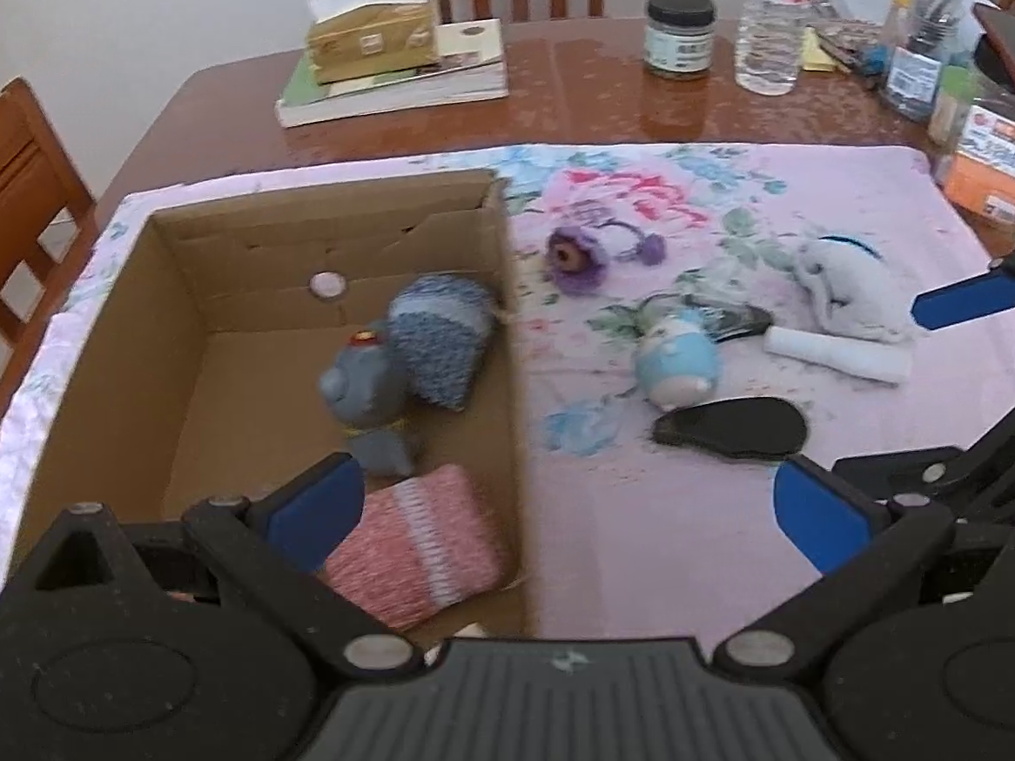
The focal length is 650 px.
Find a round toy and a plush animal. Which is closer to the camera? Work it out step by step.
Round toy: at (677, 362), depth ~ 33.5 cm
Plush animal: at (362, 393), depth ~ 29.5 cm
Compare the depths: 29.5 < 33.5
Closer: plush animal
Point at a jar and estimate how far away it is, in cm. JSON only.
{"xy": [680, 33], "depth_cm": 59.8}
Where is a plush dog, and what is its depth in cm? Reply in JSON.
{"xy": [847, 288], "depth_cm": 37.2}
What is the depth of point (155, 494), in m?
0.30
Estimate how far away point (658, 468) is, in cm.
33.7
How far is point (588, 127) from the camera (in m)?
0.57
